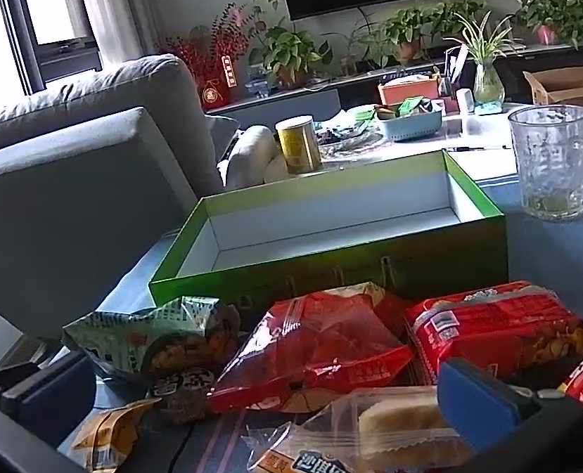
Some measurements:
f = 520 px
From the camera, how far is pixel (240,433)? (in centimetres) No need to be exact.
It's about 31 centimetres away.
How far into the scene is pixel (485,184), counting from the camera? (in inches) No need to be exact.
It's roughly 23 inches from the lens.
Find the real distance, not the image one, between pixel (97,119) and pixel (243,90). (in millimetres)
~1951 millimetres
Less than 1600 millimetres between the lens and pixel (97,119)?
yes
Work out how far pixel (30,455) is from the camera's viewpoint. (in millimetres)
Roughly 64 millimetres from the viewpoint.
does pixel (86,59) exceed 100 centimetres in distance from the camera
yes
